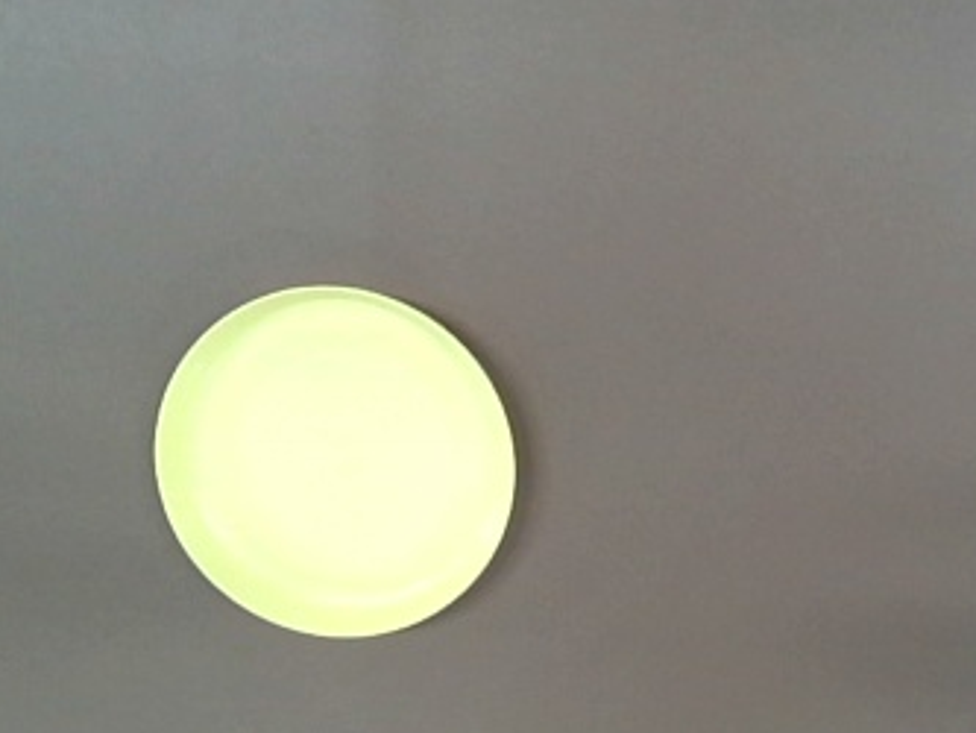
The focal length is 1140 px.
In reality, the yellow plate is 185 mm wide.
The z-distance from the camera to the yellow plate is 592 mm.
